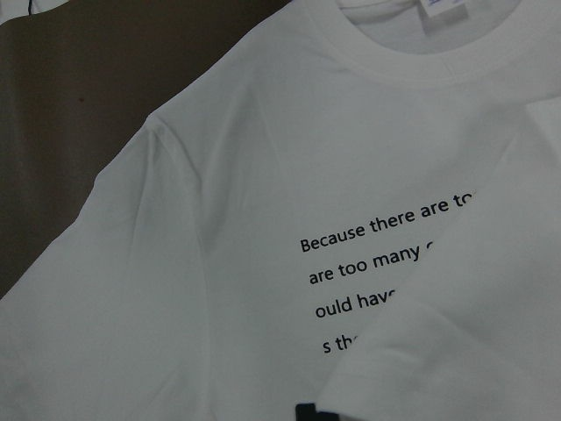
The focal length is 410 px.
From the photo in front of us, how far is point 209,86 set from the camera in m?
0.336

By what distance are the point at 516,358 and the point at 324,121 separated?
19.2 centimetres

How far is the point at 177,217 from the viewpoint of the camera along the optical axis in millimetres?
322

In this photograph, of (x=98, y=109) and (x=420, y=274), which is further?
(x=98, y=109)

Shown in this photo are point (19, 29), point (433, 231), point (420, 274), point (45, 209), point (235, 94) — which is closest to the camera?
point (420, 274)

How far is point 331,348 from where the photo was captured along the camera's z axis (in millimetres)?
266

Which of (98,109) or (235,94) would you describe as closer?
(235,94)

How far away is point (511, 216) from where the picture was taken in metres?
0.233

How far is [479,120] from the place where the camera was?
26.4cm

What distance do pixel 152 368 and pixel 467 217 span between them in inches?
9.65

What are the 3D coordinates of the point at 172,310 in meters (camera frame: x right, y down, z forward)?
(-0.083, 0.077, 0.308)

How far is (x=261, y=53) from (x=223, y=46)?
3.7 cm

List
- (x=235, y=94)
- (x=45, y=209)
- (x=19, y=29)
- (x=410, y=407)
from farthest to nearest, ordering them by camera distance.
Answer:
(x=19, y=29) → (x=45, y=209) → (x=235, y=94) → (x=410, y=407)

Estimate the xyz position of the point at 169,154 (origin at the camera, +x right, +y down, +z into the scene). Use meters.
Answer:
(-0.093, -0.045, 0.336)

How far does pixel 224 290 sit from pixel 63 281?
153 mm

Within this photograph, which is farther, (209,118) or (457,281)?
(209,118)

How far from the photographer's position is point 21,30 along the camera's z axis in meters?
0.424

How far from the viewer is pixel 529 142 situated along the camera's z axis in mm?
251

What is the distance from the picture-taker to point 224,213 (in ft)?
1.015

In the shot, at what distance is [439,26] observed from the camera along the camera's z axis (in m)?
0.285

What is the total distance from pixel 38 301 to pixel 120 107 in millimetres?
184

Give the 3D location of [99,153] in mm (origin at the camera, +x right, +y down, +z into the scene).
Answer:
(-162, -50, 360)
